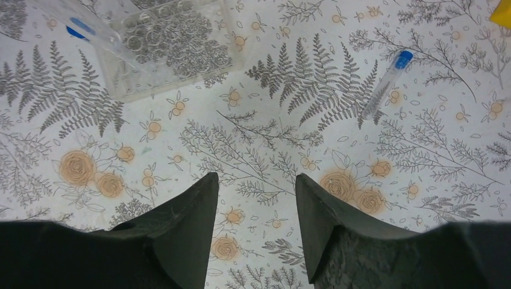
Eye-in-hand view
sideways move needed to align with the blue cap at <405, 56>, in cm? Around 15.7 centimeters to the right.
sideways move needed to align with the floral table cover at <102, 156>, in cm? Around 17.3 centimeters to the left.
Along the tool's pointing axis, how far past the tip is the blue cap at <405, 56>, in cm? 16.9 centimeters ahead.
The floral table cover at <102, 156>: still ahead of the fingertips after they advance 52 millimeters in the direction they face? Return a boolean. True
